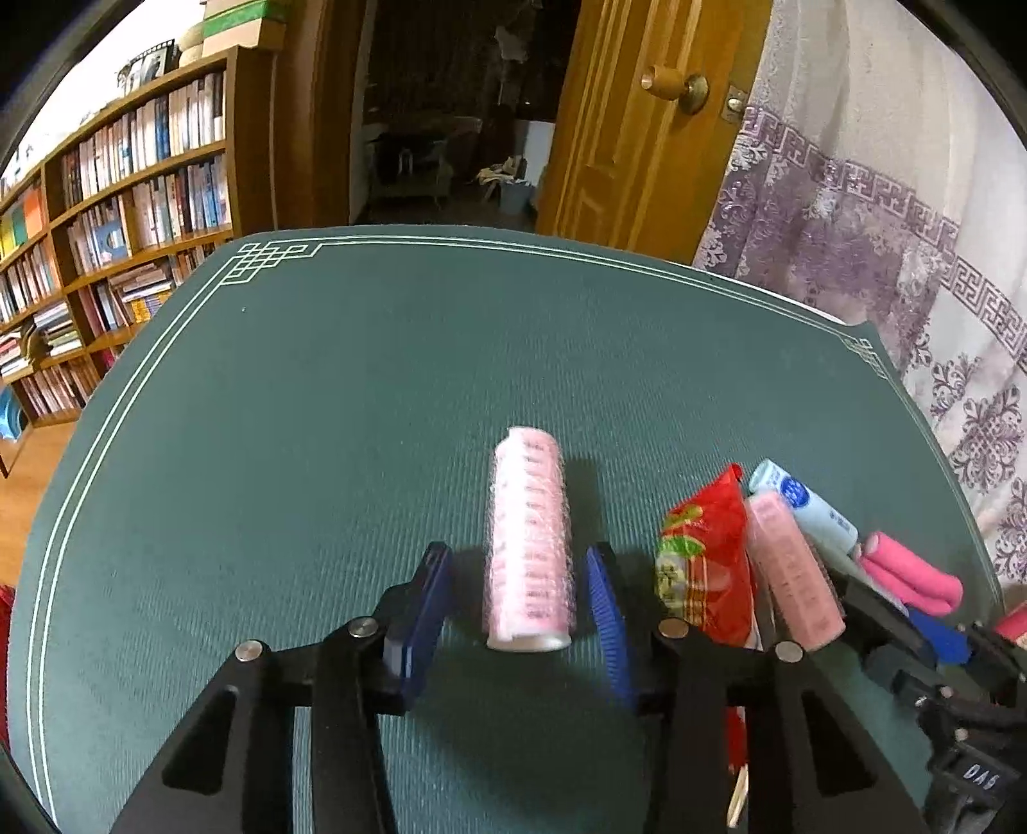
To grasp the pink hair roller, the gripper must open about 1.0 inches.
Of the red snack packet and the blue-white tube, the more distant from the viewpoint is the blue-white tube.
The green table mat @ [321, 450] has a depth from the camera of 5.8 inches.
